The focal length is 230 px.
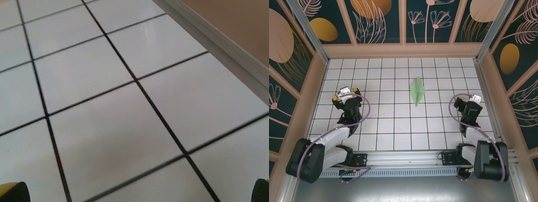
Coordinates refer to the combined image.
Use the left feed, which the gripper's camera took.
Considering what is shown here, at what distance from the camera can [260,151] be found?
18.6 cm

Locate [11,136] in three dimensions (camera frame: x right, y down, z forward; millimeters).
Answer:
(-119, 34, 223)

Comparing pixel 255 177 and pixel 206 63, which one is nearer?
pixel 255 177

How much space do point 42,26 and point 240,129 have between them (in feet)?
0.997

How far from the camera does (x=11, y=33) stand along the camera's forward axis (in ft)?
1.127

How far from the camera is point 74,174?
19.1cm

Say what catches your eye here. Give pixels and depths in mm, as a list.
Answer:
- aluminium rail [230,59]: 261 mm

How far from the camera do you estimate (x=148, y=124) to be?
0.216m

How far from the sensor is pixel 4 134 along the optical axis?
0.229 metres

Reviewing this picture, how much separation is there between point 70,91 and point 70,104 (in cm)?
2.0

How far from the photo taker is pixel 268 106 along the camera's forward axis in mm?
214

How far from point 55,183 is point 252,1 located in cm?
29.8

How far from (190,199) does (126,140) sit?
0.073 meters

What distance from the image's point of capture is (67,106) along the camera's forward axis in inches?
9.48

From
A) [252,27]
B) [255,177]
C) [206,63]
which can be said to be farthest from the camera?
[252,27]

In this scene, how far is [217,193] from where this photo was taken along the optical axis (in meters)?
0.169

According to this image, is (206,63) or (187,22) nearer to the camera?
(206,63)

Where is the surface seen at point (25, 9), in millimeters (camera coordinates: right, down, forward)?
(-181, -152, 389)
